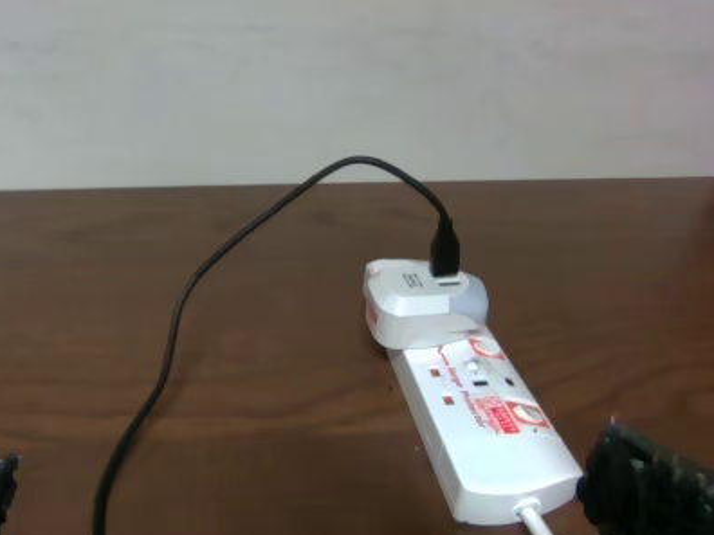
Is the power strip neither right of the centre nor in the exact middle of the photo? no
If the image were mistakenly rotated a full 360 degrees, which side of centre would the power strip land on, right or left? right
